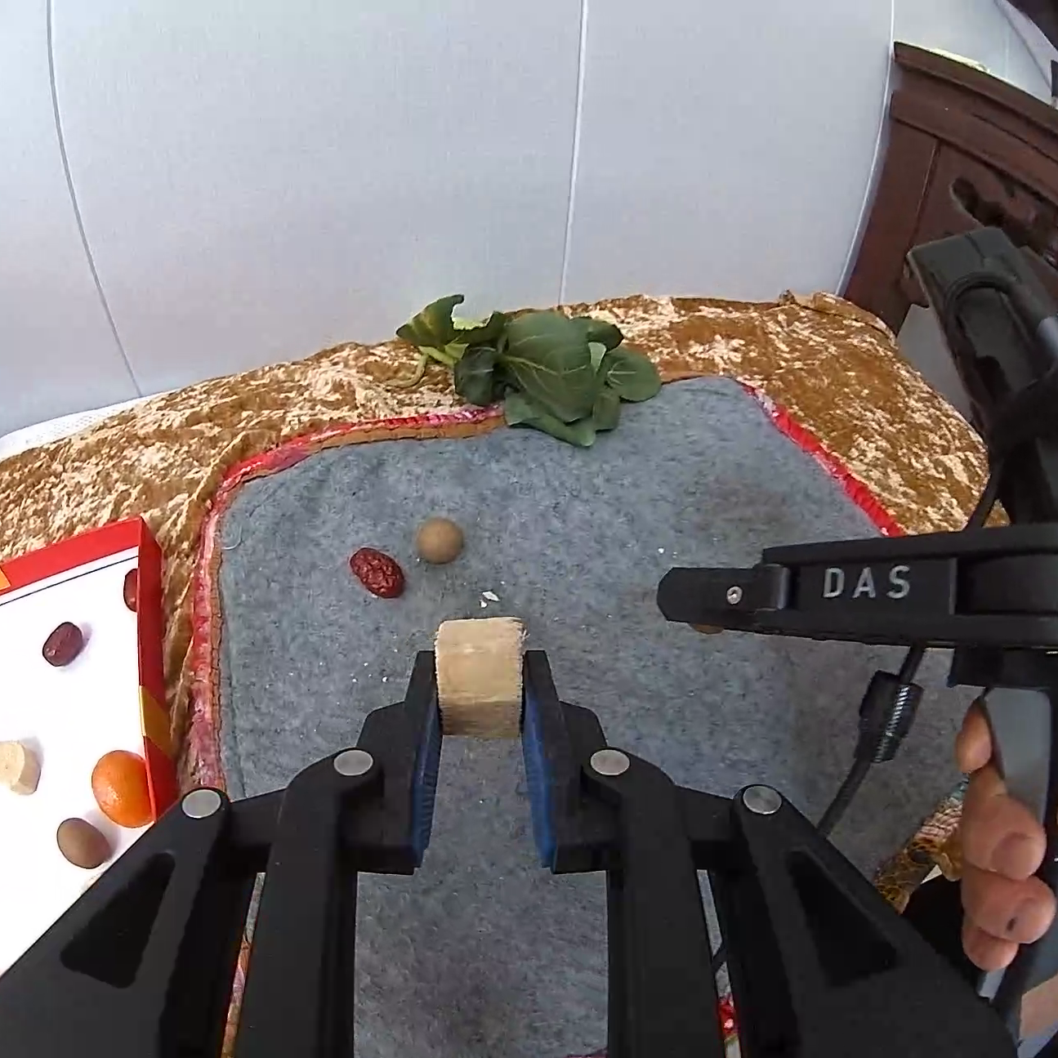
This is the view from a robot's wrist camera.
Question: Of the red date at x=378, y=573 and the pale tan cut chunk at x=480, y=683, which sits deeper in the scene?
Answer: The red date.

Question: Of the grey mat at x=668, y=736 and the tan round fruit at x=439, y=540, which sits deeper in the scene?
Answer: The tan round fruit.

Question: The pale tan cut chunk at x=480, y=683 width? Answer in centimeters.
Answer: 1.8 centimeters.

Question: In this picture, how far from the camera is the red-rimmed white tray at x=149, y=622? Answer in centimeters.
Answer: 21.5 centimeters.

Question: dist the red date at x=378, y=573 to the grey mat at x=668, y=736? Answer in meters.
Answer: 0.154 meters.

